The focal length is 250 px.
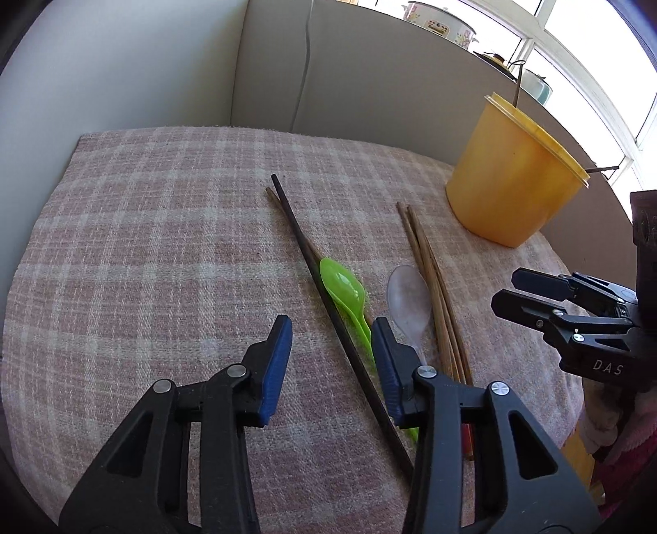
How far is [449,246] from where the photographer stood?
0.223m

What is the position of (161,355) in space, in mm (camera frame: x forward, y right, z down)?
(106, -88, 50)

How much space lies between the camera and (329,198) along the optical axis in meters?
0.211

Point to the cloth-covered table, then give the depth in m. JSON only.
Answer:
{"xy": [144, 247], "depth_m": 0.136}

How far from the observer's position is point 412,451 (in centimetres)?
11.0

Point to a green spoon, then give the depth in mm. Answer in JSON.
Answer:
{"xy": [343, 288], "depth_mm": 149}

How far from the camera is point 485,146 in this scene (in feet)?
0.658

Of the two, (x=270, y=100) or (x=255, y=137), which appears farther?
(x=270, y=100)

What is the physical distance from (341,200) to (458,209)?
0.456 ft

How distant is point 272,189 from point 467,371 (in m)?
0.205

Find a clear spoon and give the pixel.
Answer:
[409,296]

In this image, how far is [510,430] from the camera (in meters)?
0.045

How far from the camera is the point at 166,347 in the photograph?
0.109m

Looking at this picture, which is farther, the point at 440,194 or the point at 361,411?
the point at 440,194

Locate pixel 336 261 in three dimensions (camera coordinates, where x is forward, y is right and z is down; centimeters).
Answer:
(17.5, 0.5, 0.1)

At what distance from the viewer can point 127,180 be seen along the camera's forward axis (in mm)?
159

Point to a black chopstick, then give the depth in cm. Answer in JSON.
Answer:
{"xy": [304, 247], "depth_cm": 17.0}

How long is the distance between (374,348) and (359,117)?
40.8 centimetres

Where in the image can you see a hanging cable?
[306, 62]

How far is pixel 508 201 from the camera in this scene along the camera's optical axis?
0.203m

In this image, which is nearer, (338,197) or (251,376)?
(251,376)
